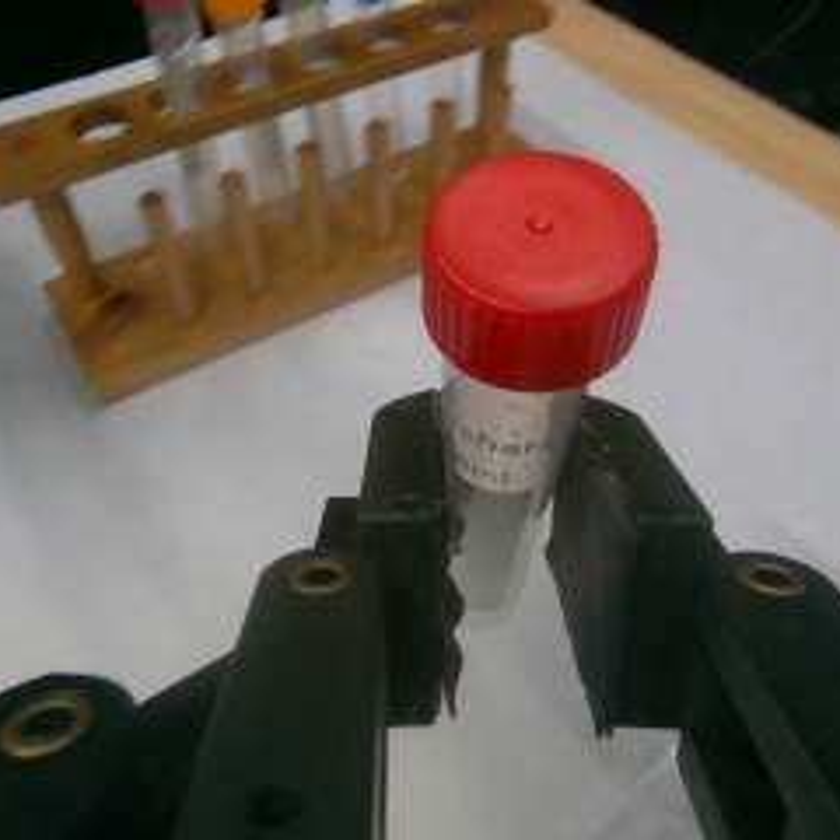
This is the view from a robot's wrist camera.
Q: which one is more distant the red cap seen at column 544, row 236 or the wooden test-tube rack seen at column 162, row 306
Tell me briefly.
A: The wooden test-tube rack, it's more distant.
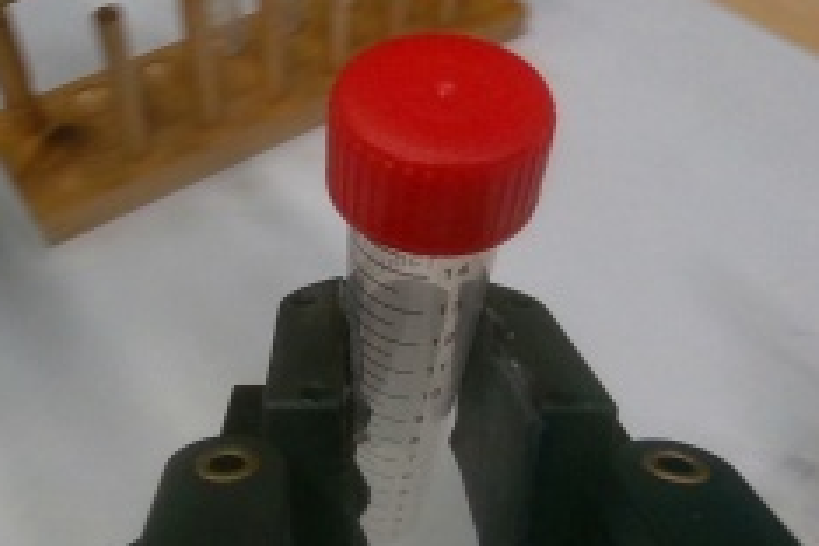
Q: which one is more distant the red cap seen at column 442, row 103 or the wooden test-tube rack seen at column 106, row 141
Tell me briefly.
A: The wooden test-tube rack, it's more distant.
